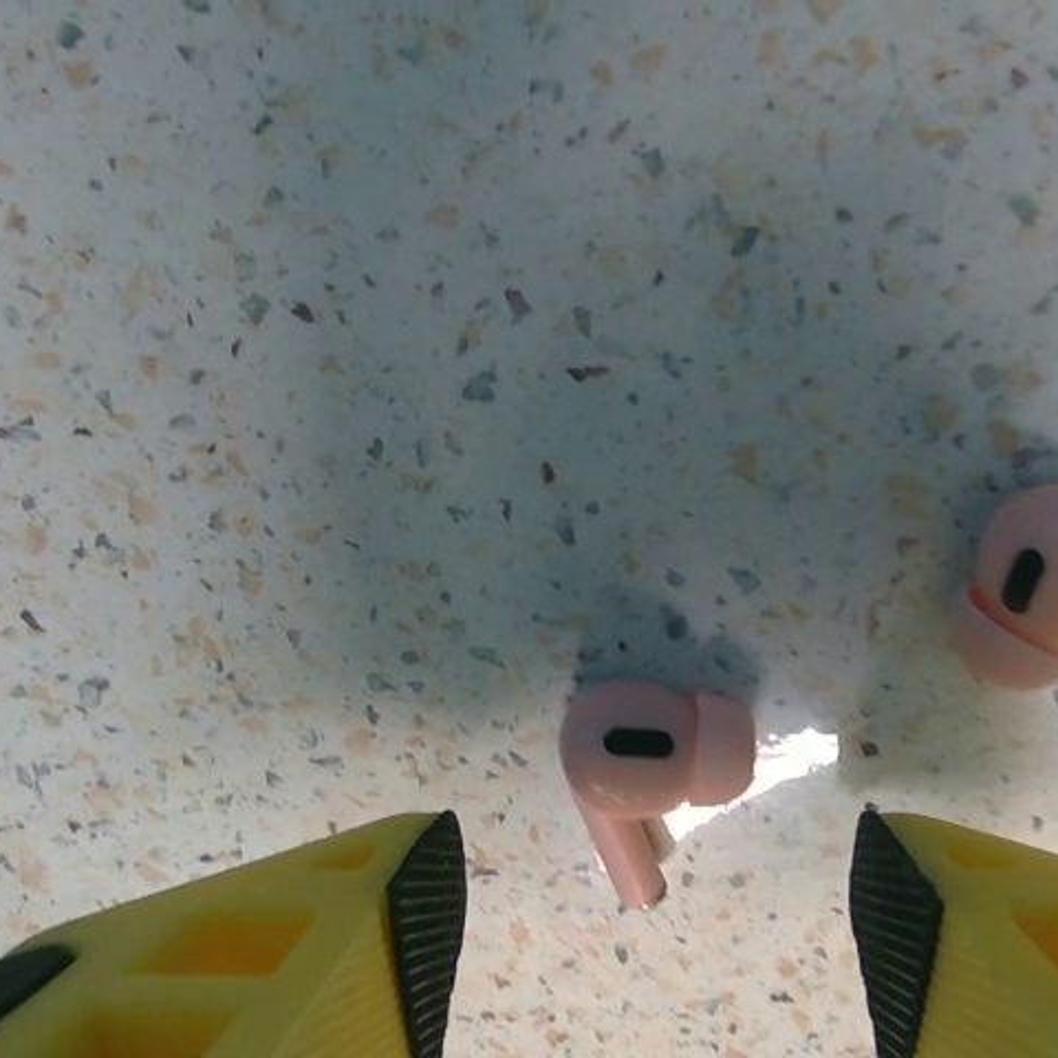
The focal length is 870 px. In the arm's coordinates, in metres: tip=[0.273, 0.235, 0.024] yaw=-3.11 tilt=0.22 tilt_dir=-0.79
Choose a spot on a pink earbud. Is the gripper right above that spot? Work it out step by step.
Pink earbud: pixel (644, 748)
Where the gripper would land: (660, 843)
Offset right in the image ≈ -0.002 m
Offset up in the image ≈ 0.012 m
Image right, in the arm's axes = (cos(yaw), sin(yaw)) = (cos(-3.11), sin(-3.11)) = (-1.000, -0.032)
Image up, in the arm's axes = (-sin(yaw), cos(yaw)) = (0.032, -1.000)
Move = offset right * image right + offset up * image up = -0.002 * (-1.000, -0.032) + 0.012 * (0.032, -1.000) = (0.002, -0.012) m
New position = tip + move = (0.273, 0.235) + (0.002, -0.012) = (0.275, 0.223) m
Length of the move = sqrt(0.002^2 + (-0.012)^2) = 0.012 m
Lined up (within 0.02 m)? 0.012 < 0.02, so yes
